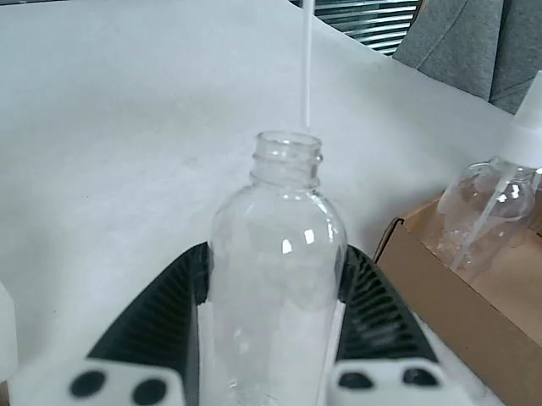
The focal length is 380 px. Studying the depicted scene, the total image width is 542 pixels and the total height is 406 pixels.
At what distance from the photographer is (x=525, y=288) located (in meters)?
0.278

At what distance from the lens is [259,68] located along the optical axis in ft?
1.647

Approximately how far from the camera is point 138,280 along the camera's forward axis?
24.5cm

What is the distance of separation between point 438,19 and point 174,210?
368mm

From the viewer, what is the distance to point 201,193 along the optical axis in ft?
1.029

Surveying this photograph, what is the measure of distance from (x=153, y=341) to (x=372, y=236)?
242 mm

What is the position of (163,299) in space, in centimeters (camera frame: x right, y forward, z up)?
(-3.0, 10.1, -2.5)

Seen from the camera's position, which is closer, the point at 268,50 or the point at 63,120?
the point at 63,120

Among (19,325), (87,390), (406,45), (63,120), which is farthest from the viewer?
(406,45)

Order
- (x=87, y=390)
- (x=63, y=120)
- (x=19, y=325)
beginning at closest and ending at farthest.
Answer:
(x=87, y=390), (x=19, y=325), (x=63, y=120)

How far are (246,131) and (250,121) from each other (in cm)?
2.1

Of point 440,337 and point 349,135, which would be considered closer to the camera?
point 440,337

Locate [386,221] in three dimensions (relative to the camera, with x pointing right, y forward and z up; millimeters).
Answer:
(92, 323, -15)

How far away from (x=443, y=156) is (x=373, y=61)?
0.753 ft

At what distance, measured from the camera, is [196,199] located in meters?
0.307

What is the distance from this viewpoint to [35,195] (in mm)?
282

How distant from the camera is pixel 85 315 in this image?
0.221m

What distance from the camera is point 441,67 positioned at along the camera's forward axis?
46.0cm

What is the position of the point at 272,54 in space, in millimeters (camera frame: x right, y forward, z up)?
(-8, 541, 211)

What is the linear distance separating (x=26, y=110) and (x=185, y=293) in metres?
0.344

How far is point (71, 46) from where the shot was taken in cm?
46.3

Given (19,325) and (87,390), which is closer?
(87,390)

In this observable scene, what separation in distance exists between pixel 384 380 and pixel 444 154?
385mm
